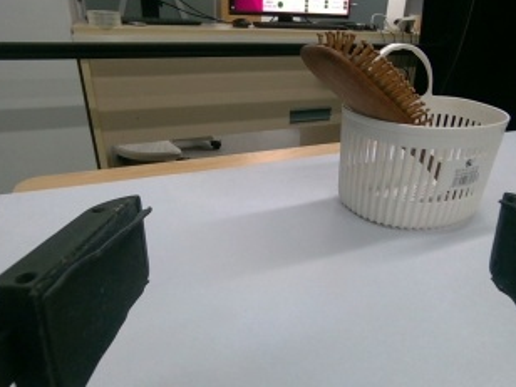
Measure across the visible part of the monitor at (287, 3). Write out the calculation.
Actual span ≈ 61.4 cm
Edge pixels: (228, 3), (350, 3)
Apparent span = 350 - 228 = 122 px
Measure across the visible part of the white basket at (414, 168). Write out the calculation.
Actual span ≈ 14.1 cm
Edge pixels: (343, 115), (489, 168)
Apparent span = √((489 - 343)² + (168 - 115)²) = 155 px
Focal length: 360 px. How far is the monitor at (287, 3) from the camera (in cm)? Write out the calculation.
Depth = focal length · actual span / apparent span = 360 · 61.4 / 122 = 181.2 cm
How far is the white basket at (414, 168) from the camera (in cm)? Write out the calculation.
Depth = focal length · actual span / apparent span = 360 · 14.1 / 155 = 32.7 cm
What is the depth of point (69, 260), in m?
0.063
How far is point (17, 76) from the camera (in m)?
1.162
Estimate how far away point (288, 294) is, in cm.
25.8
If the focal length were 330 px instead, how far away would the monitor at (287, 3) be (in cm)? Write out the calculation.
Depth = focal length · actual span / apparent span = 330 · 61.4 / 122 = 166.1 cm
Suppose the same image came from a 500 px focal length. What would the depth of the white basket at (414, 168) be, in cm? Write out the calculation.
Depth = focal length · actual span / apparent span = 500 · 14.1 / 155 = 45.5 cm
